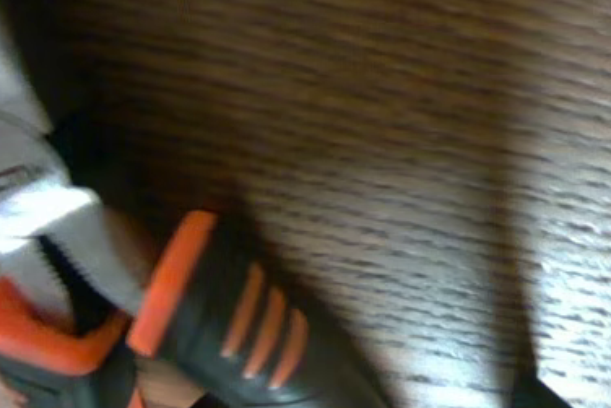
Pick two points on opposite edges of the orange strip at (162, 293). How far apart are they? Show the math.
Physical span ≈ 1.9 cm
Endpoints: (136, 352), (201, 212)
Apparent span = √((201 − 136)² + (352 − 212)²) = 154 px
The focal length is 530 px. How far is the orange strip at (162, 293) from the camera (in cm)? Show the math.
Depth = focal length × physical span / apparent span = 530 × 1.9 / 154 = 6.5 cm
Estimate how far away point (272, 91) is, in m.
0.068
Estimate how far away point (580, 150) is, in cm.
7.2
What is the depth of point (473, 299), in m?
0.085
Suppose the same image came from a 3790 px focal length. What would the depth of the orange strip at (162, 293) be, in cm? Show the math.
Depth = focal length × physical span / apparent span = 3790 × 1.9 / 154 = 46.8 cm
